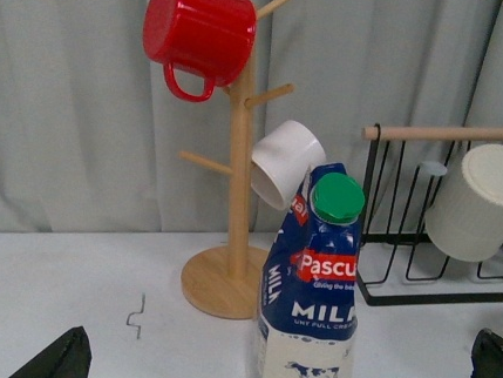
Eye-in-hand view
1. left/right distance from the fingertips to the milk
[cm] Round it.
4 cm to the right.
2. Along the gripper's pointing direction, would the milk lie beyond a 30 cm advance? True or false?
False.
